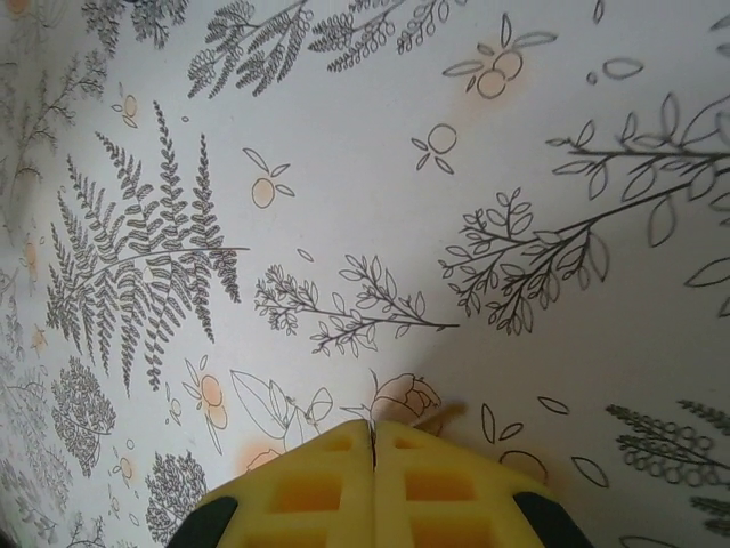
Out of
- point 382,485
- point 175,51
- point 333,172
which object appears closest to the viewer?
point 382,485

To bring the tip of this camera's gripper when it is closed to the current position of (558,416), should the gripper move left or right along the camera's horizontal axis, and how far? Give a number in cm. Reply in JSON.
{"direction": "right", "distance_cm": 3.2}

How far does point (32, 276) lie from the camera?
0.226 metres

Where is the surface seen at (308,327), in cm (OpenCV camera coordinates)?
(-1.5, 1.3, 11.1)

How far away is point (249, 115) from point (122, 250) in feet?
0.279

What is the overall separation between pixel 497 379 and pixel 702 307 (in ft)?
0.113

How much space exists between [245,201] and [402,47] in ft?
0.189

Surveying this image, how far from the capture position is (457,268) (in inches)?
3.38

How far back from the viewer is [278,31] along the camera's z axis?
107 mm

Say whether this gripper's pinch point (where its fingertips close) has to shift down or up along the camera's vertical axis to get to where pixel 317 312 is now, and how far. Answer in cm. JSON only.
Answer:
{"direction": "up", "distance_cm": 2.6}

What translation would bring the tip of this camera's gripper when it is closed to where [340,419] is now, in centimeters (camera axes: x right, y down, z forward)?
(-0.8, 0.0, 1.5)

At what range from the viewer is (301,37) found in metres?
0.103

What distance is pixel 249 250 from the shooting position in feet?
0.400

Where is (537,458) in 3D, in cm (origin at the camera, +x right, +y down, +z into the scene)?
(3.1, 3.4, 8.0)

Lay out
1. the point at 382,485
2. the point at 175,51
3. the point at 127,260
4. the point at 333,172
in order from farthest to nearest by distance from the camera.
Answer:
the point at 127,260 > the point at 175,51 > the point at 333,172 > the point at 382,485

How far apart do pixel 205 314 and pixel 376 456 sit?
0.272ft

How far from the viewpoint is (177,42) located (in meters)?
0.131

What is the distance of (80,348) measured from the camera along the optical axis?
19.9cm

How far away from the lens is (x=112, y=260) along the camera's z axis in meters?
0.171

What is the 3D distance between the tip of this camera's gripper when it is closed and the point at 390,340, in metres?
0.022

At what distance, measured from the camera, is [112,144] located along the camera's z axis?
0.529 ft

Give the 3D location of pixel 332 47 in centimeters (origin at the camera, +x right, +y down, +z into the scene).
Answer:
(-0.8, -5.0, 9.8)

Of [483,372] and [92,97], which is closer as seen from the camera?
[483,372]

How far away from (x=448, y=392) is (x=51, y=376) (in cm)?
22.5

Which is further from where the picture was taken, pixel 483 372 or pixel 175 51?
pixel 175 51

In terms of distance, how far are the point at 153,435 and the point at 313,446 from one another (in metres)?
0.118

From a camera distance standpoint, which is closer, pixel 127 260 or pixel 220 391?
pixel 220 391
